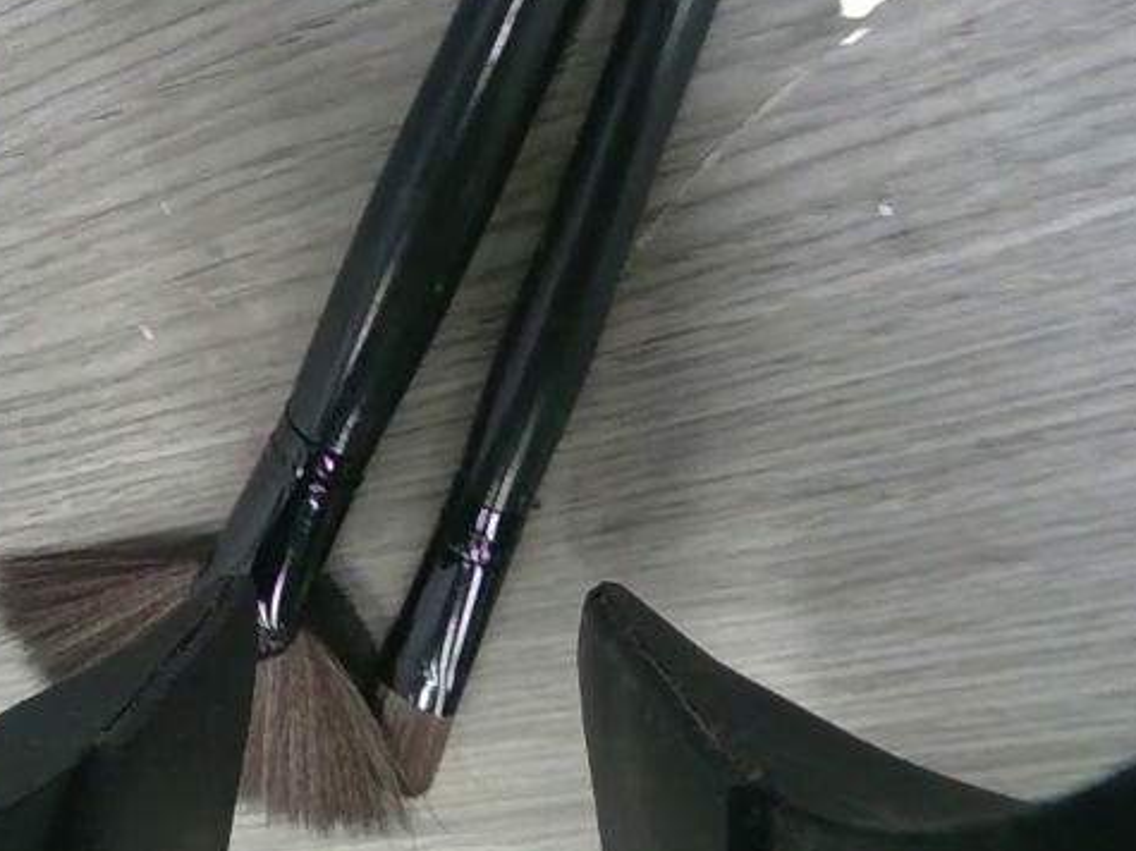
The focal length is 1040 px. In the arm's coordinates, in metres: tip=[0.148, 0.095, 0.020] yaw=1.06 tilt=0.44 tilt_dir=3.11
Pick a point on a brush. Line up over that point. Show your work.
Brush: pixel (539, 369)
Spot straight below the gripper: (422, 577)
Offset right in the image ≈ 0.016 m
Offset up in the image ≈ 0.035 m
Image right, in the arm's axes = (cos(yaw), sin(yaw)) = (cos(1.06), sin(1.06)) = (0.489, 0.872)
Image up, in the arm's axes = (-sin(yaw), cos(yaw)) = (-0.872, 0.489)
Move = offset right × image right + offset up × image up = 0.016 × (0.489, 0.872) + 0.035 × (-0.872, 0.489) = (-0.023, 0.031) m
Target = tip + move = (0.148, 0.095) + (-0.023, 0.031) = (0.125, 0.126) m
Length of the move = √((-0.023)² + 0.031²) = 0.039 m
Already lined up (within 0.02 m)? 0.039 ≥ 0.02, so no
